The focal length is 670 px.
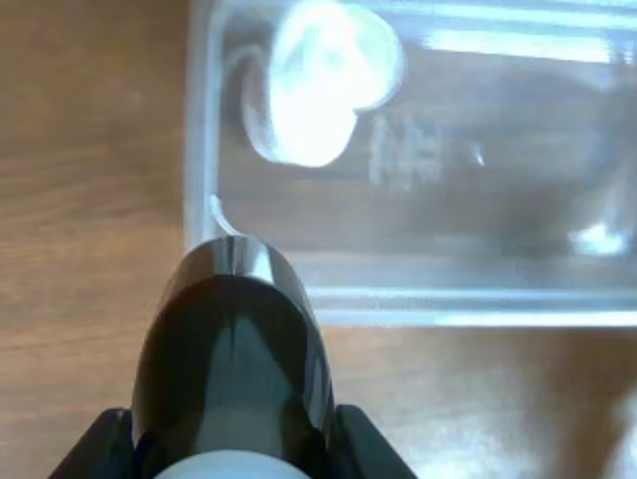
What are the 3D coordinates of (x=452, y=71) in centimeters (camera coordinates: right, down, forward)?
(7.0, -9.0, 36.4)

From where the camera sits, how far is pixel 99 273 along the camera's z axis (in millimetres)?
333

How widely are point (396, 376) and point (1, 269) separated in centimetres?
21.9

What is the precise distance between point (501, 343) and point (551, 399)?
1.89 inches

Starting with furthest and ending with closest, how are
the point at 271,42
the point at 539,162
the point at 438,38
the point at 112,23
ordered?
the point at 539,162
the point at 438,38
the point at 112,23
the point at 271,42

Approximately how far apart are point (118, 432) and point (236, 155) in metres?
0.267

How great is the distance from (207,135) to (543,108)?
0.186m

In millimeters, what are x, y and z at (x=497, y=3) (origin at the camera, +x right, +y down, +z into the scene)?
(95, -127, 365)

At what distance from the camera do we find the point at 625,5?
15.14 inches

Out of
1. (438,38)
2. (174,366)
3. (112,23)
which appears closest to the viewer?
(174,366)

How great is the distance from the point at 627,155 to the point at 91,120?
297 mm

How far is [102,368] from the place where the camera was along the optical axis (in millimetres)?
340

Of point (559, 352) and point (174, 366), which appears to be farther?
point (559, 352)

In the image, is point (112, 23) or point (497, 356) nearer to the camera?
point (112, 23)

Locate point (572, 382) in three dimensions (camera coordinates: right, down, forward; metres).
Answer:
(0.146, 0.083, 0.413)

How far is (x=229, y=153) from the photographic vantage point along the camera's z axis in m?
0.340

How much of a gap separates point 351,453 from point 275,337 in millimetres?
28

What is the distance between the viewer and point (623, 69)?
39.0 cm

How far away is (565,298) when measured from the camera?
0.402m

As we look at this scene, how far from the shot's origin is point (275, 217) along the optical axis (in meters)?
0.351

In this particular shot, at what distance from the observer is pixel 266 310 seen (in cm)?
10.8

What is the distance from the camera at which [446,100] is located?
0.366 metres

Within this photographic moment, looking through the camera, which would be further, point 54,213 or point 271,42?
point 54,213
